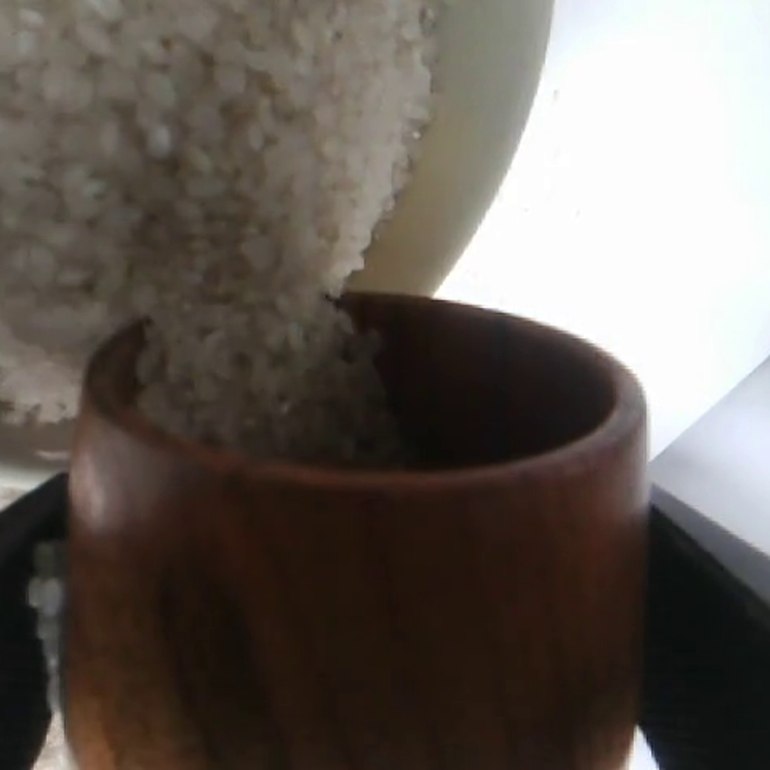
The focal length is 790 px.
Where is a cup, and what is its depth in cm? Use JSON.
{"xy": [356, 531], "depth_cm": 6.8}
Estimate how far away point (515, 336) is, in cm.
12.5
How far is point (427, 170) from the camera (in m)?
0.168
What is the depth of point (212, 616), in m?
0.072
